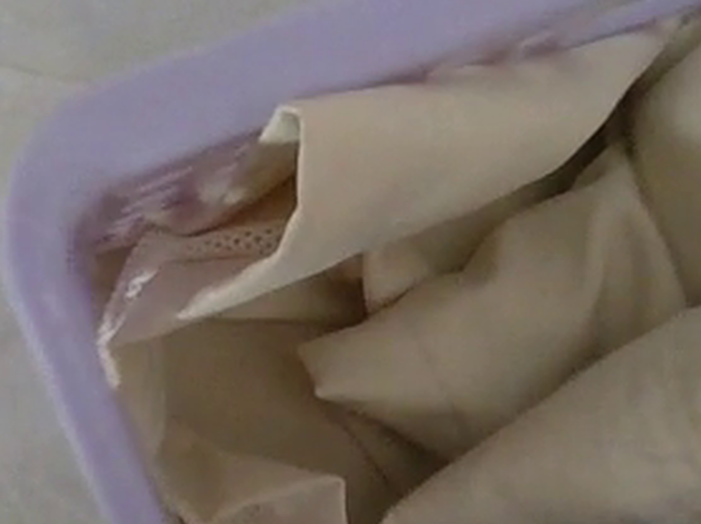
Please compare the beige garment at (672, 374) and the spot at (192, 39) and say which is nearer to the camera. the beige garment at (672, 374)
